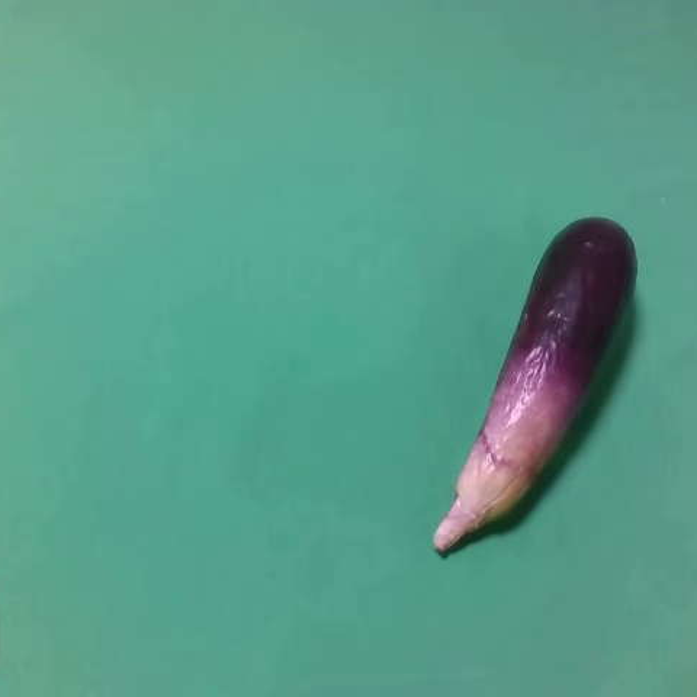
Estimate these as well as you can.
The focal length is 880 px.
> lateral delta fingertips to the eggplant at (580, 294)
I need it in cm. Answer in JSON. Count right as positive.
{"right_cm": 10.7}
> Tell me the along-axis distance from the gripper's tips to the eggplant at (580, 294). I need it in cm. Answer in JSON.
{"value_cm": 24.7}
